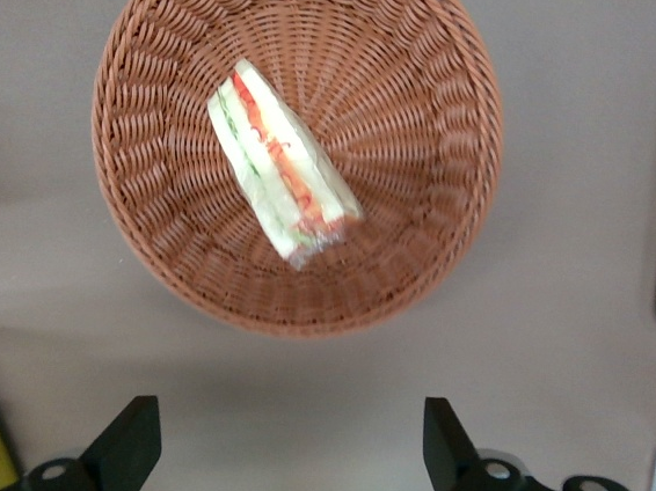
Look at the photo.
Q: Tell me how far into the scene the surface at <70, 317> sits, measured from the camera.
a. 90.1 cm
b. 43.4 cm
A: b. 43.4 cm
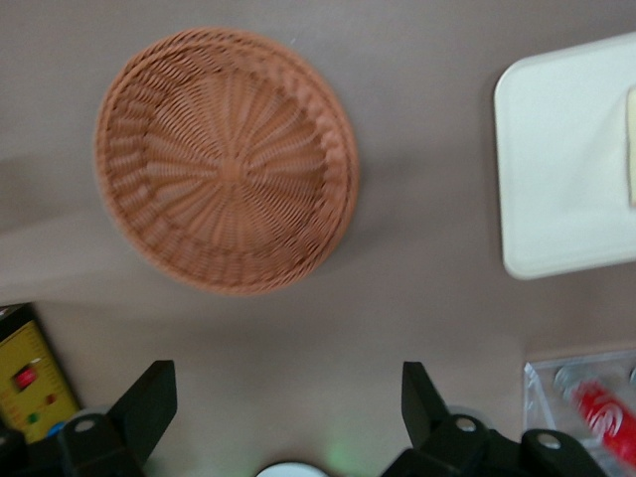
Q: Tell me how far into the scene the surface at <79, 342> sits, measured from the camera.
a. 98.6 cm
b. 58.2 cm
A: b. 58.2 cm
